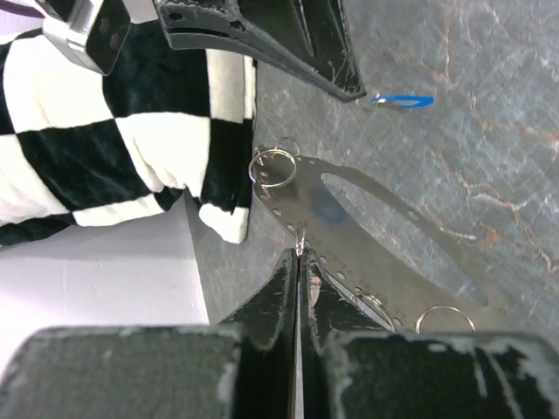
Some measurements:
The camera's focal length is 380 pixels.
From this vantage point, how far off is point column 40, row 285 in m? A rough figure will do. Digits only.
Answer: 0.68
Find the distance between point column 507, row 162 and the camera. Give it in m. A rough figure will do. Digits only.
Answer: 0.27
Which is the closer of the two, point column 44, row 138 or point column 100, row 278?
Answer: point column 44, row 138
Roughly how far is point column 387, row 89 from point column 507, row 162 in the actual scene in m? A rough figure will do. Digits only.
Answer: 0.14
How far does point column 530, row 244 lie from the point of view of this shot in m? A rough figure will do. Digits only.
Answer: 0.25
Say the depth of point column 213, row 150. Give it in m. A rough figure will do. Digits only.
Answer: 0.55
